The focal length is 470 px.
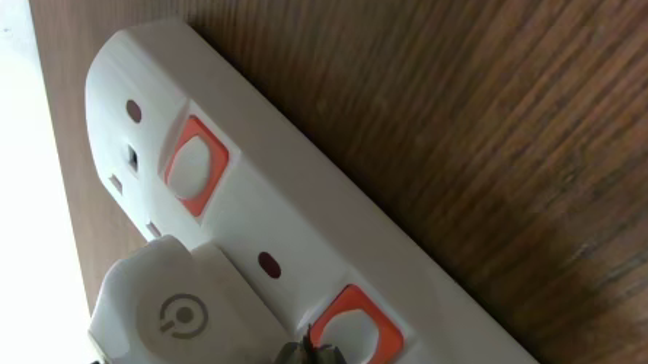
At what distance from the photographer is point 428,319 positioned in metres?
0.09

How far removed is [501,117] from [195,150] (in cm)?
6.7

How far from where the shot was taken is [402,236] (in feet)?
0.33

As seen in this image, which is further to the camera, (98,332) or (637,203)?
(98,332)

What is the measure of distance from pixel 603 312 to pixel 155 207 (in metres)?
0.11

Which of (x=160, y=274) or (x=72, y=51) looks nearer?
(x=160, y=274)

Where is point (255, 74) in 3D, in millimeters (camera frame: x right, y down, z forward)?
(-18, -28, 123)

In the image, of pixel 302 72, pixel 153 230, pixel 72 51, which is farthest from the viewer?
pixel 72 51

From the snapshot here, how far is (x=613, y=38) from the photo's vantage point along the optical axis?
66 millimetres

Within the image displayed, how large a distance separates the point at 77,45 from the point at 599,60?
0.652 feet

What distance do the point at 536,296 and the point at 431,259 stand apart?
2.1 cm

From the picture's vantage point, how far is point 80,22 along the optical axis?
187 mm

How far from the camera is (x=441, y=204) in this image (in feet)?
0.32

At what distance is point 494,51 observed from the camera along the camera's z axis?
78 millimetres

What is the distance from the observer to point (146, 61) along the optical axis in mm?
115

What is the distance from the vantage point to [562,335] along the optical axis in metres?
0.09

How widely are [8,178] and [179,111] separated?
233 mm

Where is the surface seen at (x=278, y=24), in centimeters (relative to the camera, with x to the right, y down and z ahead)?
(-1.0, -3.6, 11.0)

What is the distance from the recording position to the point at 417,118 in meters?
0.09

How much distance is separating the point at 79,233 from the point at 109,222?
93 mm

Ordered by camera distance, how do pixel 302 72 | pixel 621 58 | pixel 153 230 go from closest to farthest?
pixel 621 58, pixel 302 72, pixel 153 230

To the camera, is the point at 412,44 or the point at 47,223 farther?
the point at 47,223

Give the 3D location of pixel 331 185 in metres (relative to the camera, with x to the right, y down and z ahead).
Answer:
(0.002, 0.001, 0.103)
